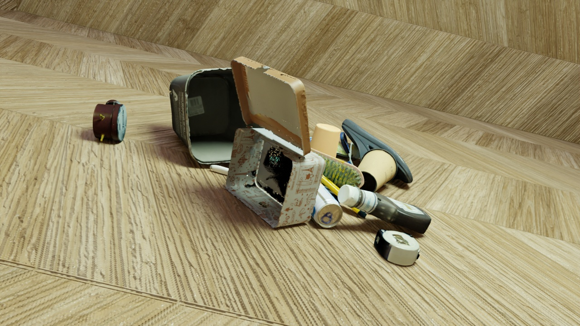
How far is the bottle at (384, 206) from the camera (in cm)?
77.6
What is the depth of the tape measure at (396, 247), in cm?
69.6
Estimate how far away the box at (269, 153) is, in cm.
71.8
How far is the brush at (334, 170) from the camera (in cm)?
90.4
